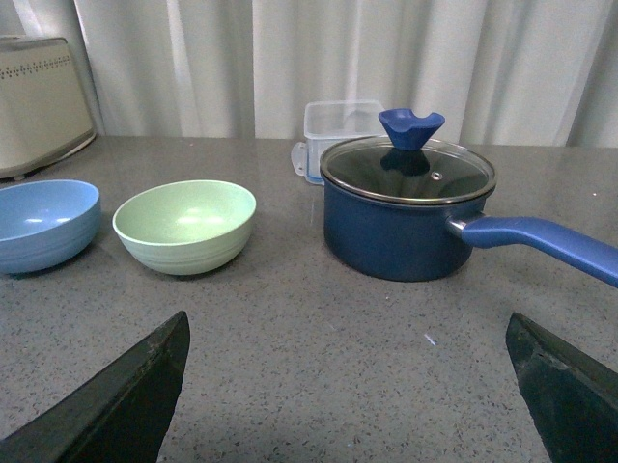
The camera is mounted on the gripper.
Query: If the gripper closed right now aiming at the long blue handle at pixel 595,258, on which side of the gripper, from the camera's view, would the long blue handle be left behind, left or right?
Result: Right
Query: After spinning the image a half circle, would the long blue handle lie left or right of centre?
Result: Left
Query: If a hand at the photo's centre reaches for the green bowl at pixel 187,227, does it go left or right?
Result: Left
